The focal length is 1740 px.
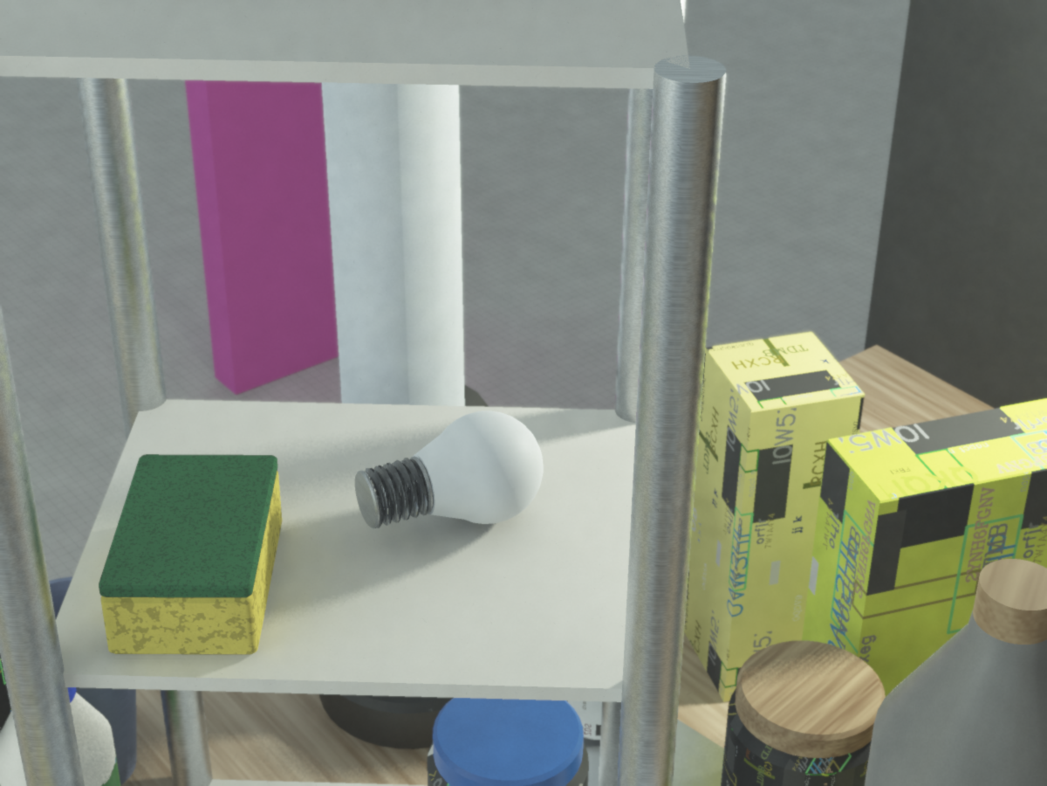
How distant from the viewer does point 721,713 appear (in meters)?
1.03

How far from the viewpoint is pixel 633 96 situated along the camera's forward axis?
2.422ft

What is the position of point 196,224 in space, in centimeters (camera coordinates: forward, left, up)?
(326.3, 61.2, 31.4)

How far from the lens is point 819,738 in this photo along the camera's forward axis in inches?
32.00

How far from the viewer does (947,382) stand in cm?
134.0

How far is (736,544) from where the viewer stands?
975 mm

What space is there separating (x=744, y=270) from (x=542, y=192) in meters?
0.48

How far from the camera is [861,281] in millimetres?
3098

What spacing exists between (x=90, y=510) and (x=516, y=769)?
1824 mm

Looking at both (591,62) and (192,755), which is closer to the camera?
(591,62)

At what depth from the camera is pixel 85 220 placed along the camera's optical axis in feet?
10.74

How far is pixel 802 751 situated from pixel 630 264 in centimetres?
24.3

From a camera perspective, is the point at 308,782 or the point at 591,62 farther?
the point at 308,782

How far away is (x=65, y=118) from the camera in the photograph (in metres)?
3.67

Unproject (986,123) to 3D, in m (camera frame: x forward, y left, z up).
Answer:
(1.228, -0.326, 0.190)

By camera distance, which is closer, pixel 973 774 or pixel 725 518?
pixel 973 774

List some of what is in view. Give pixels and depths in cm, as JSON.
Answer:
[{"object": "bulb", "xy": [458, 474], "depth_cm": 72.4}, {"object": "jar", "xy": [801, 718], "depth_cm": 82.2}]

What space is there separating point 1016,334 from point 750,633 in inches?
15.32
